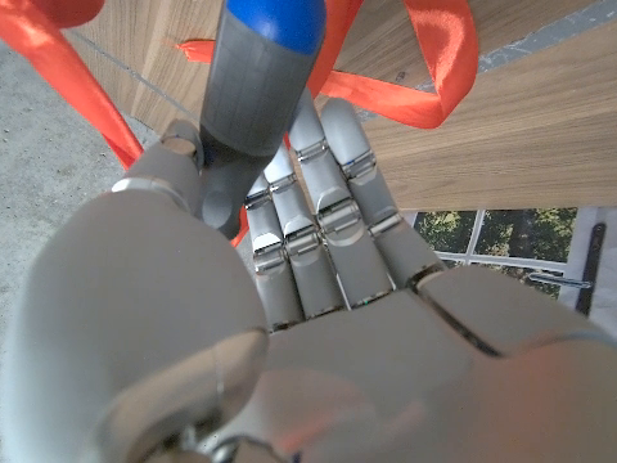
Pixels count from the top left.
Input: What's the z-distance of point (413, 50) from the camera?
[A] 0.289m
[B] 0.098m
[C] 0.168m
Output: A
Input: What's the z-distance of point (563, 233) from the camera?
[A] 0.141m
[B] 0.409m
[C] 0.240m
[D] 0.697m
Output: B
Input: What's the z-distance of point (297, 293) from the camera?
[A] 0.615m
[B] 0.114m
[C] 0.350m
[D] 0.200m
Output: B
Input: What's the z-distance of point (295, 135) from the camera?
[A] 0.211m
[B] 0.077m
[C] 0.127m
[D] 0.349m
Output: C
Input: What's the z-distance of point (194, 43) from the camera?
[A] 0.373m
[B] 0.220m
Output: A
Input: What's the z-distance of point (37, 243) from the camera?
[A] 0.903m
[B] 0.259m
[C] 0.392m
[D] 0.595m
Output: D
